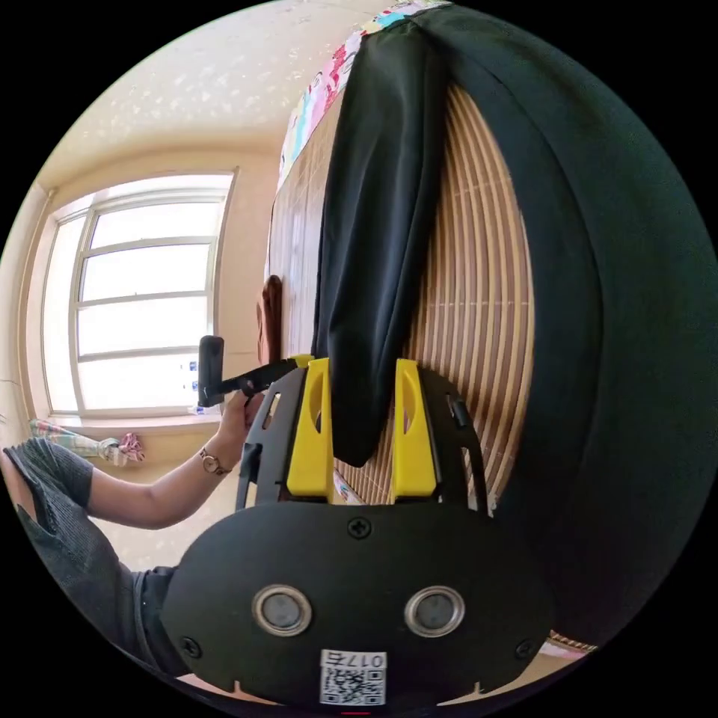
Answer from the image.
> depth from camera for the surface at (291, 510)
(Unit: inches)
1.9 inches
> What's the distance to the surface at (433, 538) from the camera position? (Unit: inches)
1.6 inches
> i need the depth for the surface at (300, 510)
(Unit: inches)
1.9 inches
